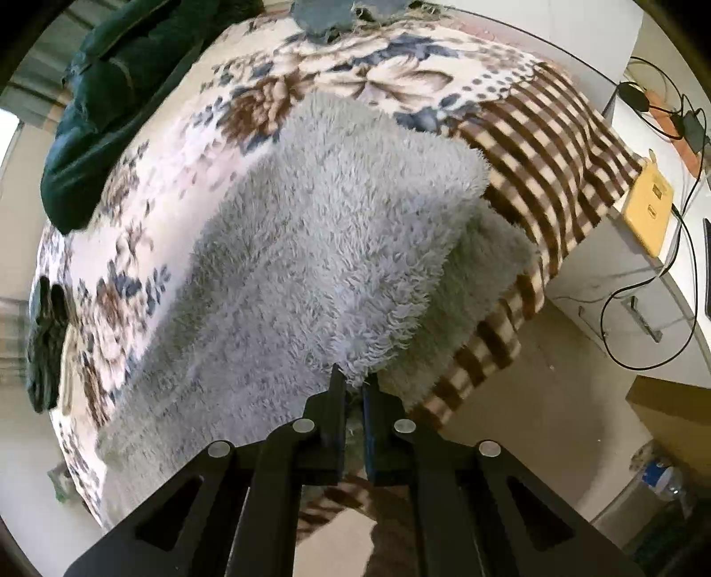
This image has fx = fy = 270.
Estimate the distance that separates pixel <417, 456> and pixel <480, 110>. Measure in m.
0.28 m.
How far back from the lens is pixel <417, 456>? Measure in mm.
62 mm.
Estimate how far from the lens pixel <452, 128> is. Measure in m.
0.21 m.
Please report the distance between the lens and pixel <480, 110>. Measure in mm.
201 mm.
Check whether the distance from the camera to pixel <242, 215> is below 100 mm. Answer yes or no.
No.
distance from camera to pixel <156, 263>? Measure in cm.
30 cm.
